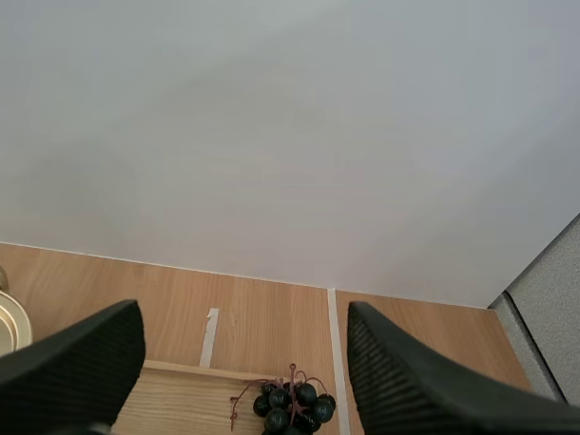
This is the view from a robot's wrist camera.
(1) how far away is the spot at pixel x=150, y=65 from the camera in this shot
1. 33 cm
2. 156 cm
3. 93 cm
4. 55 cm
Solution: 1
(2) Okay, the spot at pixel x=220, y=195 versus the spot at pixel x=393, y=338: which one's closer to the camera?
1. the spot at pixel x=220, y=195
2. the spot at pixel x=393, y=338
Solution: 2
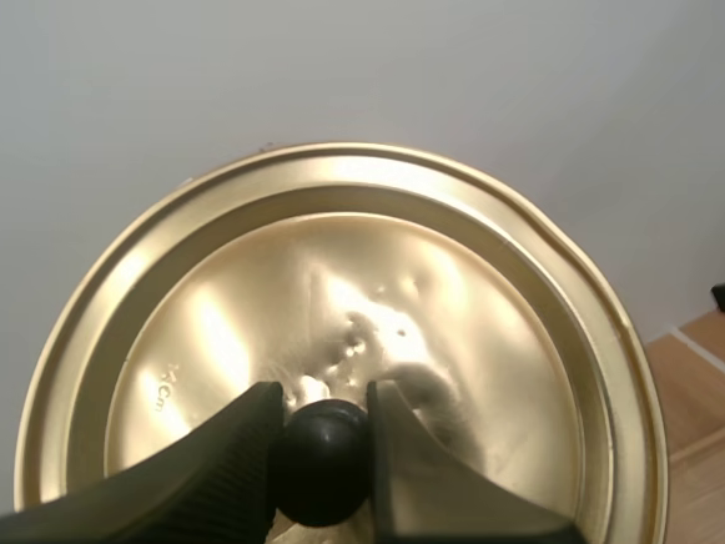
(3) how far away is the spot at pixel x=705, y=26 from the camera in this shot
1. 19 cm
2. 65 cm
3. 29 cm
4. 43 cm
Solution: 4
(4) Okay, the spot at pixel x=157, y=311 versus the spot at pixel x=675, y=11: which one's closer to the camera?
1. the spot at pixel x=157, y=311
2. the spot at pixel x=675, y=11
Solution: 1
